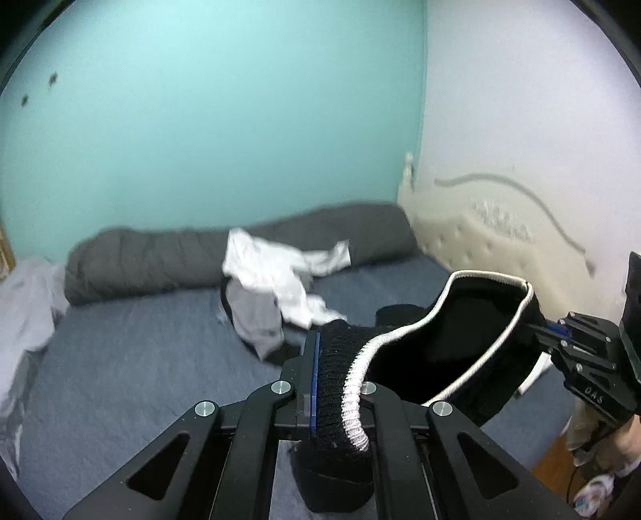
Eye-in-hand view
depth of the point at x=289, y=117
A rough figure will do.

Its depth is about 1063mm.

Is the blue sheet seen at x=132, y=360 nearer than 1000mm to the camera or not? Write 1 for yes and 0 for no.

1

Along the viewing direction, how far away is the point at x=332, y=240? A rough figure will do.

That's 1169mm.

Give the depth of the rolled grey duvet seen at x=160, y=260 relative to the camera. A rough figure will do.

Approximately 876mm.

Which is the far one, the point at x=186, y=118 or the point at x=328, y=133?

Probably the point at x=328, y=133.

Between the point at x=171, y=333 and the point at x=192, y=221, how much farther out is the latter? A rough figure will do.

Approximately 386mm.

